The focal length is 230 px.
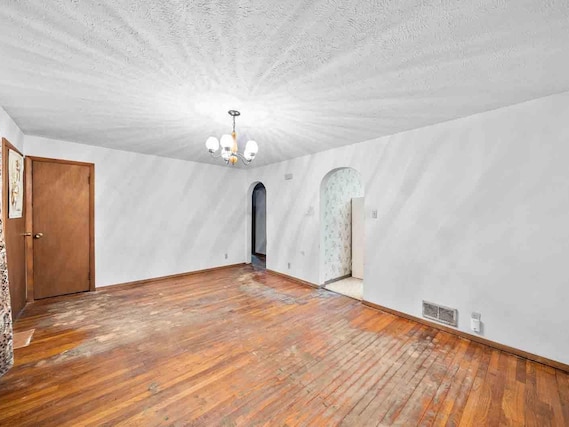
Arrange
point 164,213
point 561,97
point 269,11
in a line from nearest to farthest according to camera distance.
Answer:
point 269,11 → point 561,97 → point 164,213

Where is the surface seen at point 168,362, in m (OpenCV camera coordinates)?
(-1.04, 1.36, 2.15)

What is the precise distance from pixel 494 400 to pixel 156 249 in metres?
5.10

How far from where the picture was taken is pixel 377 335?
2.54 m

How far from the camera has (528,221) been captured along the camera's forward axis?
2072mm

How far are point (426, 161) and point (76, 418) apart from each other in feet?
12.8

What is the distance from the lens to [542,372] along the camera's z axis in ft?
6.17

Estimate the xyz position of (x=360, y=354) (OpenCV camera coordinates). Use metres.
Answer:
(0.75, 1.38, 2.20)

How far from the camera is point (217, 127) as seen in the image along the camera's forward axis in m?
2.93

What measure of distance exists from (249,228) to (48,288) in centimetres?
358

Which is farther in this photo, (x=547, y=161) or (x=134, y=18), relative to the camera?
(x=547, y=161)

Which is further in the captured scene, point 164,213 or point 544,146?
point 164,213

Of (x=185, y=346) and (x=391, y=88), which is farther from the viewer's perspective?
(x=185, y=346)

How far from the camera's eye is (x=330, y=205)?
4.34 metres

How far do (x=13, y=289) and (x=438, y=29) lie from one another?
15.7 feet

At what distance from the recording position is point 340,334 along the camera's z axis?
257 cm

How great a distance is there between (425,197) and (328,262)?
2.11 m

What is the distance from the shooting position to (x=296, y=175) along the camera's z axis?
4.55 metres

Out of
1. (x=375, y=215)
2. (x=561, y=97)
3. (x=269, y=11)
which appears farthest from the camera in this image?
(x=375, y=215)

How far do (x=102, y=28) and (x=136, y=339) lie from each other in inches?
107

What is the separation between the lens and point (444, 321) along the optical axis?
2.58 m

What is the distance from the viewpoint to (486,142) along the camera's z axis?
7.61ft

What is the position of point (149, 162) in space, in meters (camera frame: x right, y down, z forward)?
(-2.55, -0.97, 4.54)
